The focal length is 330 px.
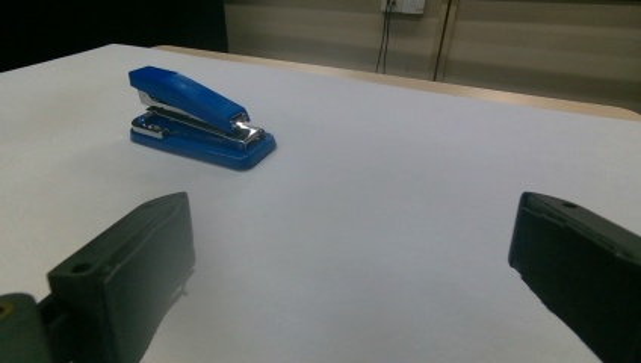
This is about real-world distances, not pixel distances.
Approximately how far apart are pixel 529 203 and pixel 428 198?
0.153m

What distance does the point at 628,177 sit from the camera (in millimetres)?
241

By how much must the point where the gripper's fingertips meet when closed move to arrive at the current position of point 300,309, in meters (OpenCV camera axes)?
(-0.019, 0.056, 0.048)

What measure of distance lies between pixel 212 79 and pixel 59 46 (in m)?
0.663

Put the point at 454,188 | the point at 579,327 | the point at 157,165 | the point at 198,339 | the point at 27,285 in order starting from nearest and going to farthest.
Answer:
the point at 579,327, the point at 198,339, the point at 27,285, the point at 454,188, the point at 157,165

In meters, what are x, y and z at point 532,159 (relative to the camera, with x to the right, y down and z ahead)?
(0.172, -0.017, 0.263)

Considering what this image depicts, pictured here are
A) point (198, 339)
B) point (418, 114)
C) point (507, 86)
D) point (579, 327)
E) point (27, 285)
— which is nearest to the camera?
point (579, 327)

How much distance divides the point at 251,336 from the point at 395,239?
0.096 meters

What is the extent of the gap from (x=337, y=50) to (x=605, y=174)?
1.381 meters

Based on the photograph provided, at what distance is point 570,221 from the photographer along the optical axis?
0.226 ft

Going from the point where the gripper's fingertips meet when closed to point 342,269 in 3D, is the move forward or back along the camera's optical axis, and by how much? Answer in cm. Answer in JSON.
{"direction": "forward", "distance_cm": 6.6}

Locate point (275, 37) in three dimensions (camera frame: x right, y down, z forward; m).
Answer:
(-0.210, -0.686, 1.564)

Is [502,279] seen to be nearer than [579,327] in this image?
No

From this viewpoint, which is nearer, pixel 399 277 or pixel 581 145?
pixel 399 277

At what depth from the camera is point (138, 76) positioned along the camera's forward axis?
0.274 metres

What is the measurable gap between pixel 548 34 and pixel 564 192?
130.8 cm

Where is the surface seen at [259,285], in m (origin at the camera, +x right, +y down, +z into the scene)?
(-0.032, 0.055, 0.172)

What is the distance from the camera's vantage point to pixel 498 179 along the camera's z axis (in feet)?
0.800

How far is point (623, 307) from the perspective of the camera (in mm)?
57

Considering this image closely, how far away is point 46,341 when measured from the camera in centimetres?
4.9

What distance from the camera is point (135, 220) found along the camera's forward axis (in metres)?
0.074

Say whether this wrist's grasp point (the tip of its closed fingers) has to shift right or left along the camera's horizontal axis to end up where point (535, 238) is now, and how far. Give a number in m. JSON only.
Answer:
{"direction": "right", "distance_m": 0.040}

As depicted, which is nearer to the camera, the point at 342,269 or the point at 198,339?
the point at 198,339

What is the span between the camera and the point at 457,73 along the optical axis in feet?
4.566

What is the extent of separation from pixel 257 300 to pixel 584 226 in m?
0.139

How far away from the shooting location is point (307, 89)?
0.395 metres

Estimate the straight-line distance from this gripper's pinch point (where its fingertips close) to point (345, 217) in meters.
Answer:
0.102
